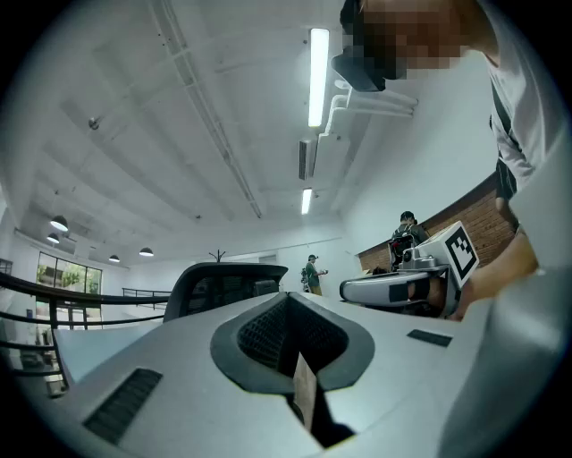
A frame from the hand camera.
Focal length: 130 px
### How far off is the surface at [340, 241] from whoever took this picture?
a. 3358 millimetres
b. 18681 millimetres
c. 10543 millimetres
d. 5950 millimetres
d. 5950 millimetres

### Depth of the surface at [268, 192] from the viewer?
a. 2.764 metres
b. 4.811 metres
b. 4.811 metres

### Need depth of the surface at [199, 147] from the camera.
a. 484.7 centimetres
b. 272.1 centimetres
b. 272.1 centimetres

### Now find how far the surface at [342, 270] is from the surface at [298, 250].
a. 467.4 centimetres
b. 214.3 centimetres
b. 214.3 centimetres

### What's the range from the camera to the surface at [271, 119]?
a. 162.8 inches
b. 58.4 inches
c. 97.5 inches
c. 97.5 inches

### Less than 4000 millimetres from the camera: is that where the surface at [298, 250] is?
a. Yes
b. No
b. No

